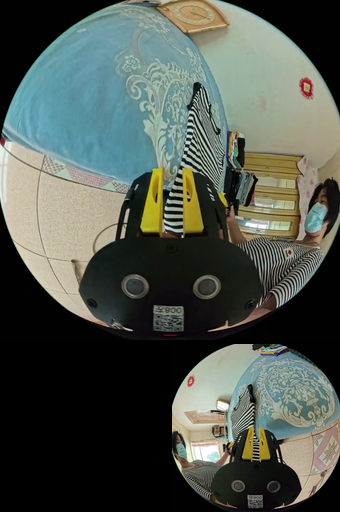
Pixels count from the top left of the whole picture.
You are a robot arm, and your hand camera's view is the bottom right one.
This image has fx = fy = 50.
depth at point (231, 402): 28 inches
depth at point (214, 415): 46 inches
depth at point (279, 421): 5 inches
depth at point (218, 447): 79 inches
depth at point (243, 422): 12 inches
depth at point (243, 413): 12 inches
